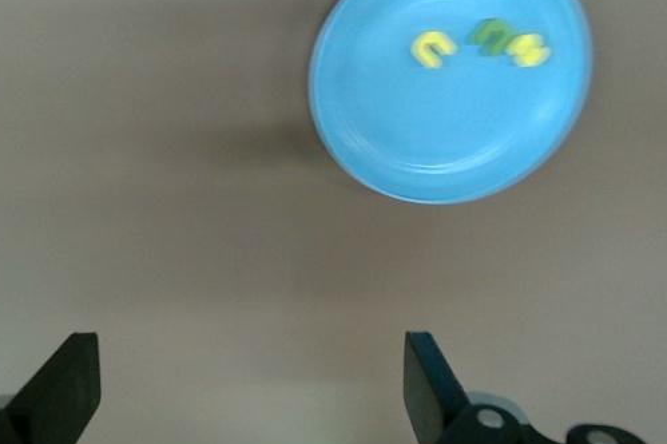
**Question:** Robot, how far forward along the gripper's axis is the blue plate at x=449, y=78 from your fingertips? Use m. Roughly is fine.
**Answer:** 0.24 meters

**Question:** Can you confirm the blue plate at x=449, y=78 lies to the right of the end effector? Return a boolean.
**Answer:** true

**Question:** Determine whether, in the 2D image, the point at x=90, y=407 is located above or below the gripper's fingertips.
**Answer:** below

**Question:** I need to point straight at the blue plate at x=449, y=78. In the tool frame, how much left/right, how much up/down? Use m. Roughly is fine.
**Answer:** right 0.13 meters, up 0.09 meters

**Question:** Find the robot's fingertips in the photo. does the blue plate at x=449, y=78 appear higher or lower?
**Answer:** higher

